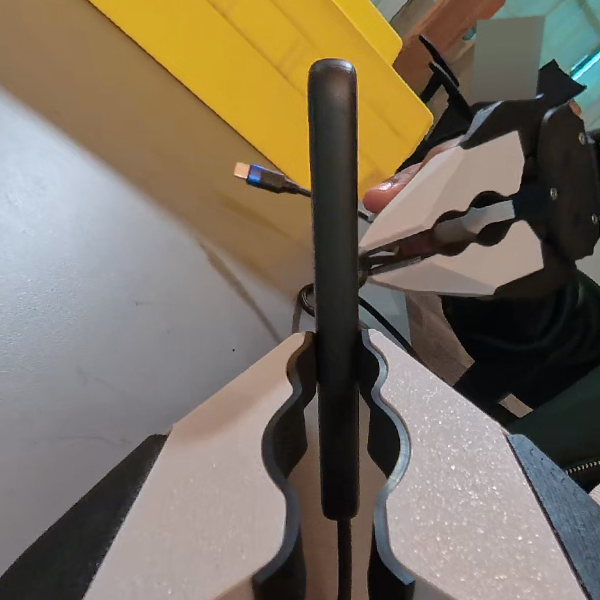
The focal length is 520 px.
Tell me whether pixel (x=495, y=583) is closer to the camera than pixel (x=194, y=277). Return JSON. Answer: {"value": true}
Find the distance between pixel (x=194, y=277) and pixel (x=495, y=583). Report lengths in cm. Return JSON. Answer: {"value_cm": 20.6}
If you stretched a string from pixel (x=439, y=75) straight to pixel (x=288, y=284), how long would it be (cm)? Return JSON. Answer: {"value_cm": 168.5}
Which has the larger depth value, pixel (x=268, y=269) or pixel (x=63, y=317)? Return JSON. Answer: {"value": "pixel (x=268, y=269)"}
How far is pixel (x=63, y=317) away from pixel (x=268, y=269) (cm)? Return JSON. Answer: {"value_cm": 13.4}
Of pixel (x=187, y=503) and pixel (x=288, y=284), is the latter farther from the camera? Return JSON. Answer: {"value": true}
